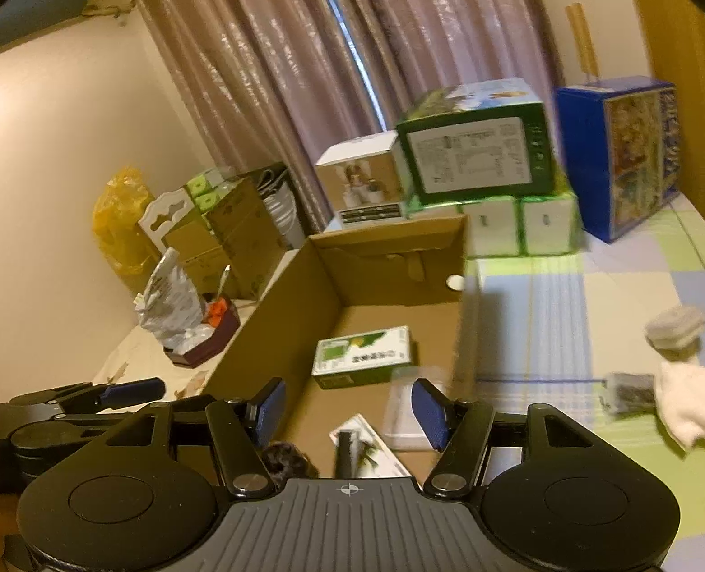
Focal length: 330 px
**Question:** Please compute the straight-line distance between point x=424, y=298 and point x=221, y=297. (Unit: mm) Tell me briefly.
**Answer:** It's about 924 millimeters.

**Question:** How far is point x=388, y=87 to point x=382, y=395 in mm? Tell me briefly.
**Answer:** I'd say 1321 millimeters.

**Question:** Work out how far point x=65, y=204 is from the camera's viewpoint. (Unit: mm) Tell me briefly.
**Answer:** That's 1116 millimeters.

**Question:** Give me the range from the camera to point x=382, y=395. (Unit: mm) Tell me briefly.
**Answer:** Close to 365 millimeters.

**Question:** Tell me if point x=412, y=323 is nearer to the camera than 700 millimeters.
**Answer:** Yes

